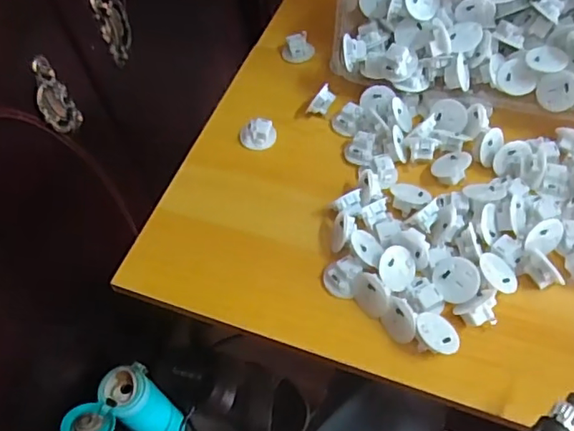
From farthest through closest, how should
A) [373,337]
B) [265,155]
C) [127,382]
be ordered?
[127,382]
[265,155]
[373,337]

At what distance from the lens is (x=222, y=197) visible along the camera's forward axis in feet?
1.600

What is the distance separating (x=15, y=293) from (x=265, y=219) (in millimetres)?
313

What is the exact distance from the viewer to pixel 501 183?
44.5 centimetres

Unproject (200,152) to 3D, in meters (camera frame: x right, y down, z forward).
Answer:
(-0.078, -0.057, 0.507)

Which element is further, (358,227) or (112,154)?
(112,154)

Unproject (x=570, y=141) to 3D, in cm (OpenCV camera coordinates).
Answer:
(23.3, -6.1, 45.9)

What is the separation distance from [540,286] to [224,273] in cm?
24.0

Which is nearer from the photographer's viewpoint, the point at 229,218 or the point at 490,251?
the point at 490,251

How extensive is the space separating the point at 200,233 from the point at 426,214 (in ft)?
0.615

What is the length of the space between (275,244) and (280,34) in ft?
0.789

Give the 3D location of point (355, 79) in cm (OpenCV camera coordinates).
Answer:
(6.3, -12.5, 51.2)

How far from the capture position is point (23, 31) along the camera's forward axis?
0.467 m

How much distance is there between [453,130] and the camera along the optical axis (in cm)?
48.5

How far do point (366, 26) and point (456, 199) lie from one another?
0.594ft

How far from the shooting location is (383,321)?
1.327 feet

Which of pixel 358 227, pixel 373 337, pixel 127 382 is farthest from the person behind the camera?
pixel 127 382

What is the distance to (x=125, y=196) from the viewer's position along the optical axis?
673mm

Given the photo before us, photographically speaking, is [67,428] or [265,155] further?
[67,428]

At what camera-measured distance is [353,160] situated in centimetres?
48.4

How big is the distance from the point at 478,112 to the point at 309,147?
0.148m

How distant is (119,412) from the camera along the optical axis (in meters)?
0.685

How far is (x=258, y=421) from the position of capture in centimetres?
82.8
